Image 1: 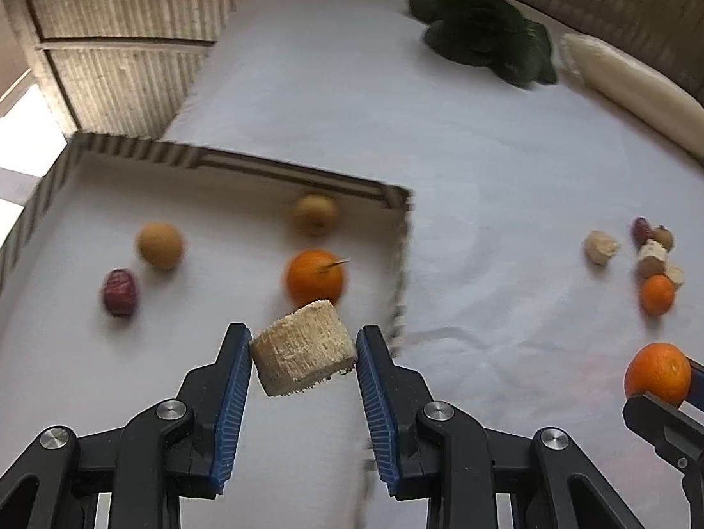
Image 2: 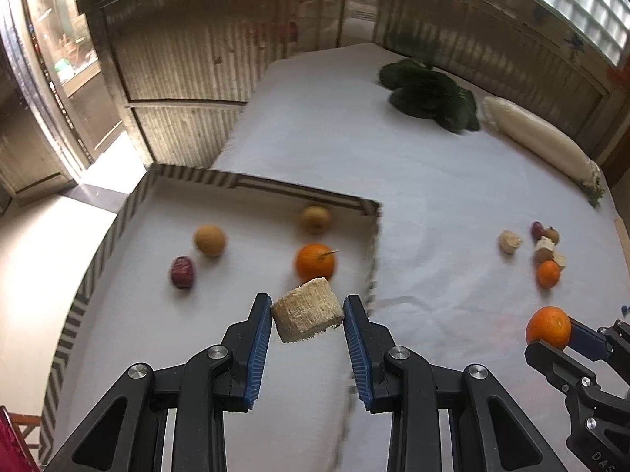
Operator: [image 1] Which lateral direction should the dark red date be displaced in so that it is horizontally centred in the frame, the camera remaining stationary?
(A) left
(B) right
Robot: B
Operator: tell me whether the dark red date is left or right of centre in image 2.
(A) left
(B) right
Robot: A
